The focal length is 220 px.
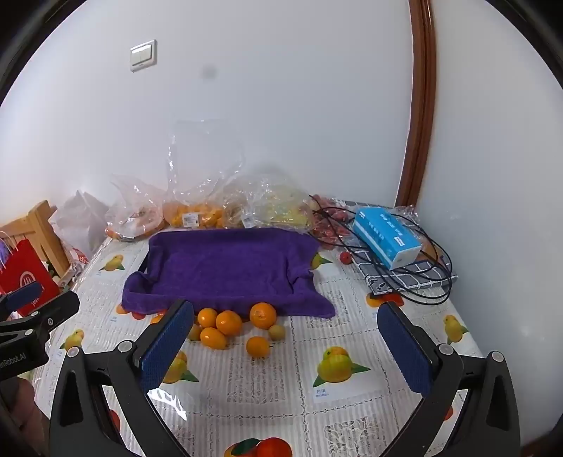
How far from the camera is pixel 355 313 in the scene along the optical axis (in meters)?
0.344

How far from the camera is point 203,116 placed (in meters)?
0.476

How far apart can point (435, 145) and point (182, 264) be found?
0.730 meters

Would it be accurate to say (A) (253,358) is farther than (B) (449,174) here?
No

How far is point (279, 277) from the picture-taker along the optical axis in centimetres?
40.7

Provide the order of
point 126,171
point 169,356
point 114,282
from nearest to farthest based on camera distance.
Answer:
point 169,356, point 114,282, point 126,171

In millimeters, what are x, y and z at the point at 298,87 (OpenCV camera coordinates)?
(32, -386, 453)

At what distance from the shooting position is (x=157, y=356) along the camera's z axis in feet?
0.214

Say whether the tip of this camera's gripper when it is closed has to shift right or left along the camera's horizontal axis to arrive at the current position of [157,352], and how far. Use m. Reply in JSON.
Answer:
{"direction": "left", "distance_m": 0.052}

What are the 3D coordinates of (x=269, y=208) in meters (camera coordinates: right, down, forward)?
(-0.039, -0.069, 0.486)

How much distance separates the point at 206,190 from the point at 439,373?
47.2 cm

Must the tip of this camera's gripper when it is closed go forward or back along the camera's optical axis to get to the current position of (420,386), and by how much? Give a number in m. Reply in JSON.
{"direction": "back", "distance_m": 0.074}

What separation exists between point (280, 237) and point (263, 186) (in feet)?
0.450

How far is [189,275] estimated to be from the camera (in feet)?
1.329

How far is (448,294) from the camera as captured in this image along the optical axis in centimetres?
34.6

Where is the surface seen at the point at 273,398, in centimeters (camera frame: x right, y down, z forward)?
(-1.6, 20.5, 22.4)

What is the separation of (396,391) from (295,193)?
40.3 cm

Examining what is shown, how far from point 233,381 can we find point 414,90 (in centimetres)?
79.1

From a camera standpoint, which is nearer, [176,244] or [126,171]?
[176,244]

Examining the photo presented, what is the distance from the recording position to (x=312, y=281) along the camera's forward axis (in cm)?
39.4

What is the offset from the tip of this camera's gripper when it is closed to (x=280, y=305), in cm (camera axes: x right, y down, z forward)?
(-1.0, 6.8, 20.4)

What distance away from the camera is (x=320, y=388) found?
0.237 m

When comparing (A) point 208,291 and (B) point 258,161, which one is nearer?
(A) point 208,291

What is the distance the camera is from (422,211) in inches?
22.85

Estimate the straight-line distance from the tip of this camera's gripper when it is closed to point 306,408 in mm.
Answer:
198

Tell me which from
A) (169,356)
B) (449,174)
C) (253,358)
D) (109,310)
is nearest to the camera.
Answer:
(169,356)

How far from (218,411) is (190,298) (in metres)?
0.184
